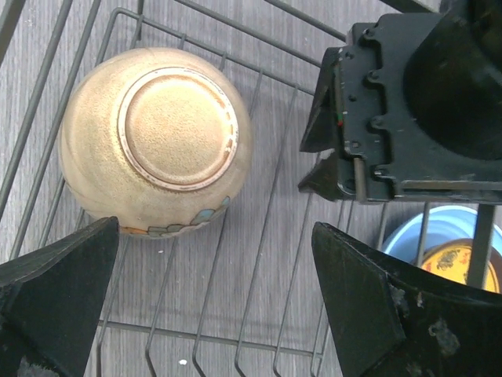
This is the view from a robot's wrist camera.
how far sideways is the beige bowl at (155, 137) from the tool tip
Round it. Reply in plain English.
Something like 3 centimeters left.
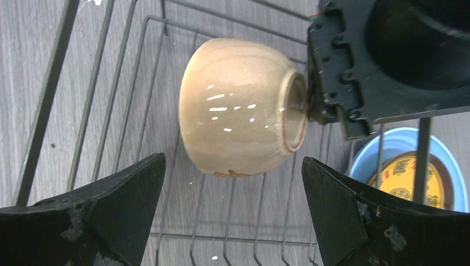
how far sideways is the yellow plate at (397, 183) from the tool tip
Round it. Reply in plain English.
Something like 20 centimeters right.
